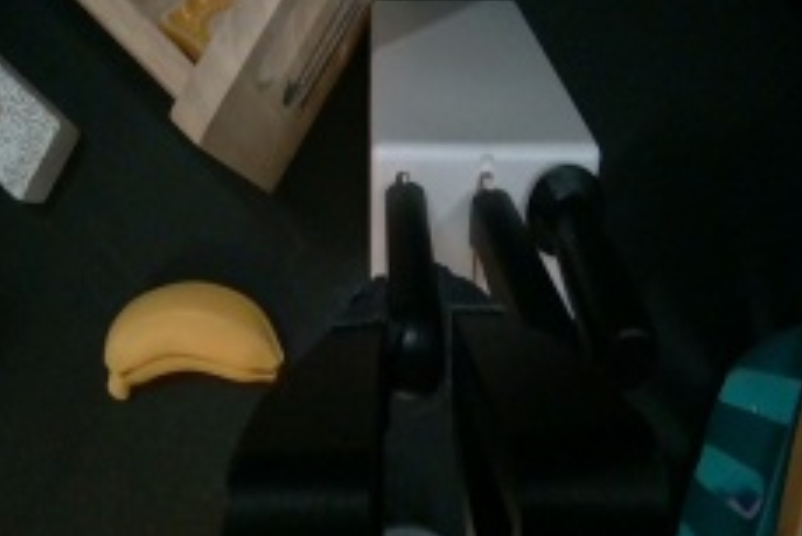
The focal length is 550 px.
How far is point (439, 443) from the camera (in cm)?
28.2
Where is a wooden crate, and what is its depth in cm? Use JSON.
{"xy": [260, 29], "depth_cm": 17.0}
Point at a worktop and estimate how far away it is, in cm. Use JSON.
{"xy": [75, 278], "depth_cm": 29.1}
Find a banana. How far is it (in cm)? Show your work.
Pixel: (204, 338)
Endpoints: (108, 346), (271, 327)
Span in the image = sqrt((271 - 108)^2 + (346 - 327)^2) = 164 px
True span: about 7.8 cm
Distance from the camera = focal length * true span / span in the image = 550 * 7.8 / 164 = 26.2 cm
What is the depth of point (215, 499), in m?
0.283
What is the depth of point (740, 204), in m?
0.282
